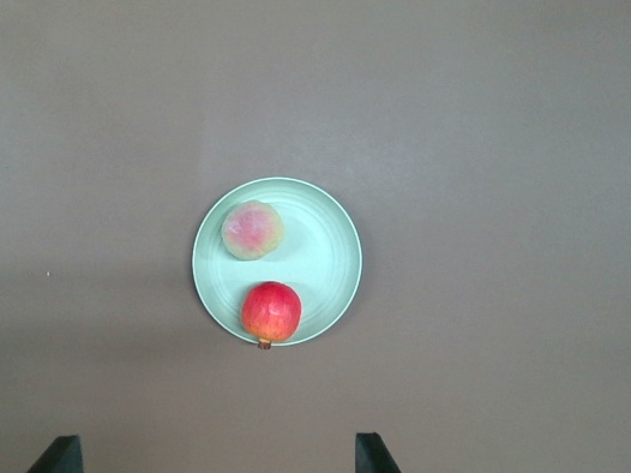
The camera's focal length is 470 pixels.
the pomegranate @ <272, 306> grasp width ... 8 cm
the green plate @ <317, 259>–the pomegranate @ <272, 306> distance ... 10 cm
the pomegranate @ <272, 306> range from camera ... 58 cm
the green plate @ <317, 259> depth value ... 63 cm
